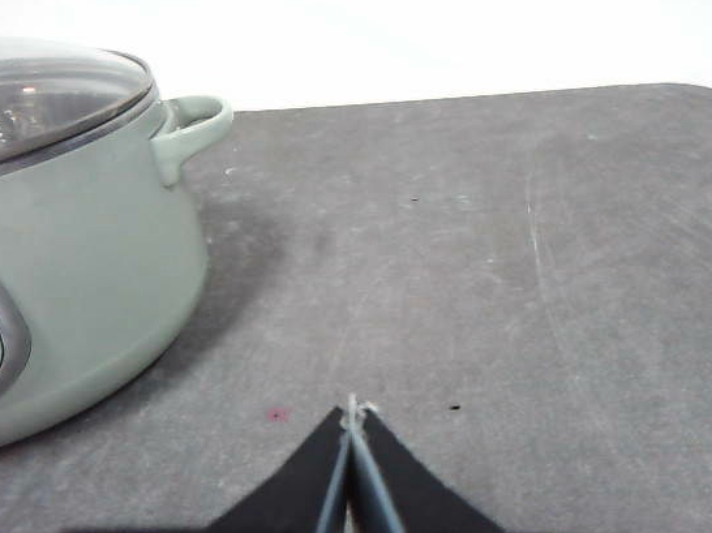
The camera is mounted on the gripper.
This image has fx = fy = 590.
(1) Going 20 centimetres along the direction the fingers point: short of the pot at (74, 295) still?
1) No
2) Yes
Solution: 1)
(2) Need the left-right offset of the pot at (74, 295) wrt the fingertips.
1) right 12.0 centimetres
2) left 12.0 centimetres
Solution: 2)
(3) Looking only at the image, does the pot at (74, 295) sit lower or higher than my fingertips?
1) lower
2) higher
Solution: 2)
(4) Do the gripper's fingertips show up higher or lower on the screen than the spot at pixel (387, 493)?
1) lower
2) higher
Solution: 2)
